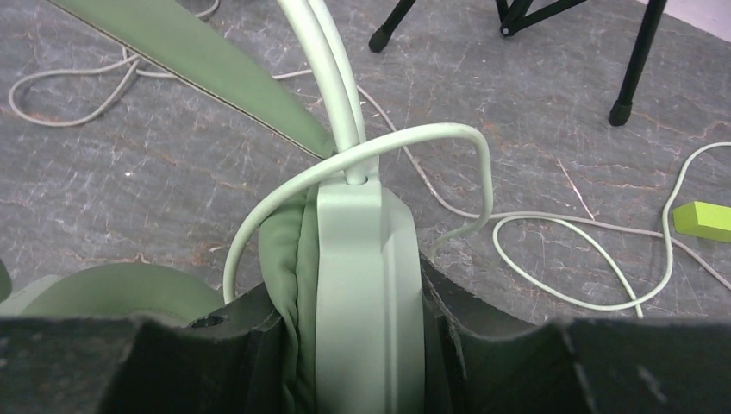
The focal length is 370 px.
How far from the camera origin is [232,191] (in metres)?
0.336

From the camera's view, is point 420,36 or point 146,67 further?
point 420,36

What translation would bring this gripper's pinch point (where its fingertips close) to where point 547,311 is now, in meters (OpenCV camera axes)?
(0.158, 0.071, 0.164)

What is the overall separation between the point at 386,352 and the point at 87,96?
418 mm

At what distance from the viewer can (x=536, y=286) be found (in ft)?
1.055

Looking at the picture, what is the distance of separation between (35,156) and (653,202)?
0.586 metres

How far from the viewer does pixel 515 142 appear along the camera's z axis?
37.8 centimetres

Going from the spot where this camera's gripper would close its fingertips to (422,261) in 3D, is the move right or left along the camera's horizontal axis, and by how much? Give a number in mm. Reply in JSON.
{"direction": "right", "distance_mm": 21}

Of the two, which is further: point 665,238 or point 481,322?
point 665,238

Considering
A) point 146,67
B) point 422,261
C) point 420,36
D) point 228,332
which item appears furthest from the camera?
point 420,36

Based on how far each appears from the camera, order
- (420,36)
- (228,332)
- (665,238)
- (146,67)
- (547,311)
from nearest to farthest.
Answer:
(228,332) → (547,311) → (665,238) → (146,67) → (420,36)

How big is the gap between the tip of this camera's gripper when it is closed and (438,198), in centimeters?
21.0

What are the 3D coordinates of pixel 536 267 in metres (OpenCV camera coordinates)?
(0.153, 0.053, 0.328)

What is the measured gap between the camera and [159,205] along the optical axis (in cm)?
32.6

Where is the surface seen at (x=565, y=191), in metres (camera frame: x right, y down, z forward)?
(0.196, -0.017, 0.361)

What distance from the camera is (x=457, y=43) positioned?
42.6 cm

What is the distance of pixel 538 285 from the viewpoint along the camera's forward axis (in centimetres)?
31.5

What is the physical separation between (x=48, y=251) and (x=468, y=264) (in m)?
0.352

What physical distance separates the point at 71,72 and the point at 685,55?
68.8cm

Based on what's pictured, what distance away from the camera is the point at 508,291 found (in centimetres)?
31.8

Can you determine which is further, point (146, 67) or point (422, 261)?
point (146, 67)

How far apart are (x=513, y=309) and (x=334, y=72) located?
28.8 cm

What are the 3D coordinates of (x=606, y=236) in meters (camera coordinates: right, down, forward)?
(0.226, 0.027, 0.345)

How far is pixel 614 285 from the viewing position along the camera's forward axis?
327 millimetres

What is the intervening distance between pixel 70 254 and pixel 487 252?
0.353 m

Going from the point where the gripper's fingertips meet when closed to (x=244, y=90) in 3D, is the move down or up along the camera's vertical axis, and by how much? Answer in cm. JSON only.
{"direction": "up", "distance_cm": 4.5}

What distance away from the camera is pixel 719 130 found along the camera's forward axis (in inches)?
15.90
